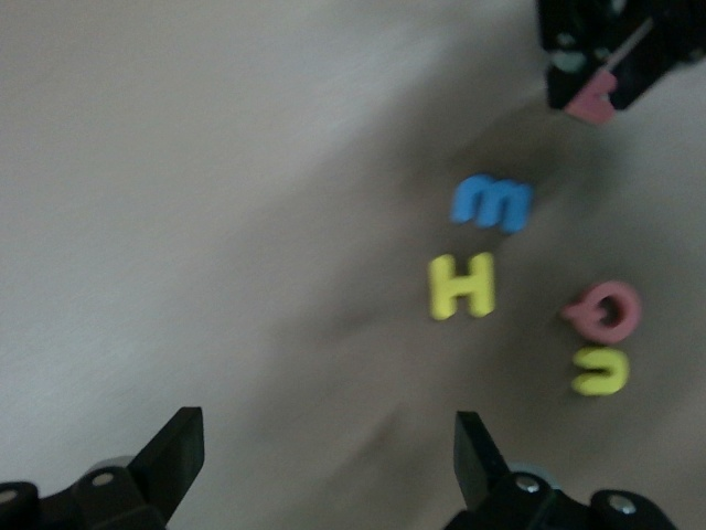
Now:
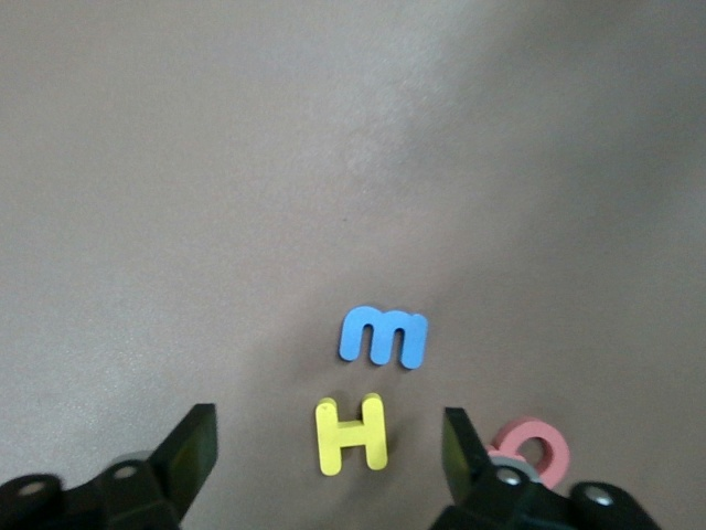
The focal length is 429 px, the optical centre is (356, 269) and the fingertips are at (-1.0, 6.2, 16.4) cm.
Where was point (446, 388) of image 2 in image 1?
[541, 249]
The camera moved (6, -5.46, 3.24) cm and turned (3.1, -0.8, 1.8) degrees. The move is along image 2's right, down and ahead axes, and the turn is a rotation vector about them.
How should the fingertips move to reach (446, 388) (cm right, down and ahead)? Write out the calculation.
Match in image 1: (541, 249)
Lens distortion: small
Corrected for the turn = (541, 249) rotated by (-3.1, 0.8, -1.8) degrees = (548, 266)
Disparity in y = 266 - 388 = -122 px
Pixels from centre = 266 - 269 = -3 px
Depth = (focal length * move down - pixels from centre * move ahead) / disparity = (429 * (-5.46) - (-3) * 3.24) / (-122) = (-2342.34 - (-9.72)) / (-122) = -2332.62 / (-122) = 19.1 cm
Right of the camera = (x - centre x) * depth / focal length = (446 - 356) * 19.1 / 429 = 4.0 cm
Down from the camera = (y - centre y) * depth / focal length = (388 - 269) * 19.1 / 429 = 5.3 cm
Offset = (right, down, depth) - fingertips = (4.0, 5.3, 19.1) - (-1.0, 6.2, 16.4) = (5.0, -0.9, 2.7) cm
Would the fingertips close on that exact spot? no
